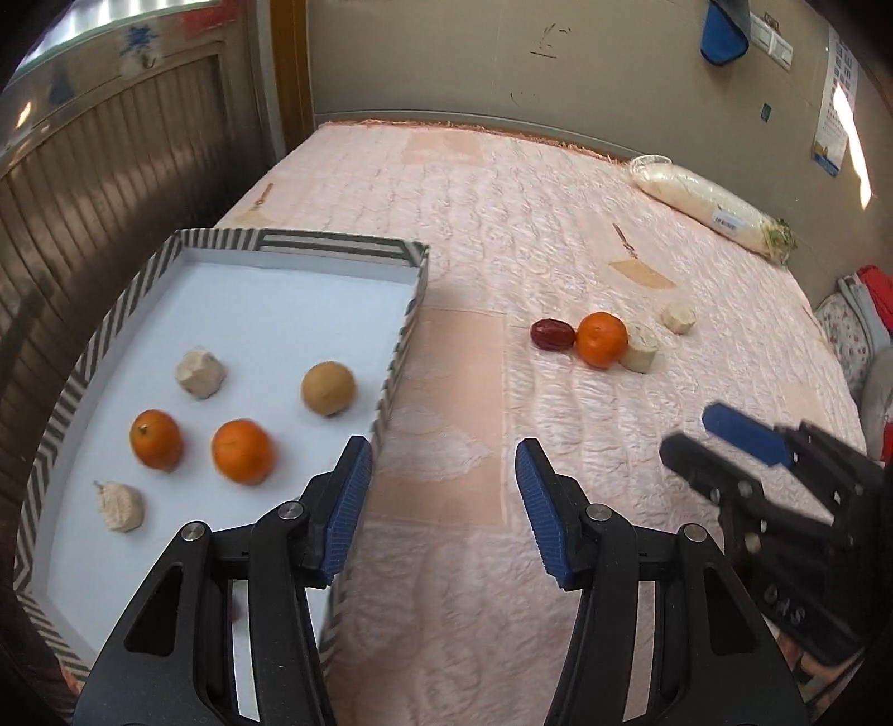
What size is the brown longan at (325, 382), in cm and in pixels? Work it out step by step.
True span: about 2.7 cm
Opposite edges: (317, 364), (339, 413)
Apparent span = sqrt((339 - 317)^2 + (413 - 364)^2) = 54 px
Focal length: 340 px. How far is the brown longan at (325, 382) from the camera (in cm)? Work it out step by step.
Depth = focal length * true span / apparent span = 340 * 2.7 / 54 = 17.0 cm
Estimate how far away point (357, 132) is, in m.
0.433
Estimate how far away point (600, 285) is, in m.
0.255
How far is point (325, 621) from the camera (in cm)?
9.1
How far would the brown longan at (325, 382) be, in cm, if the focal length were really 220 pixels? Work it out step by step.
Depth = focal length * true span / apparent span = 220 * 2.7 / 54 = 11.0 cm
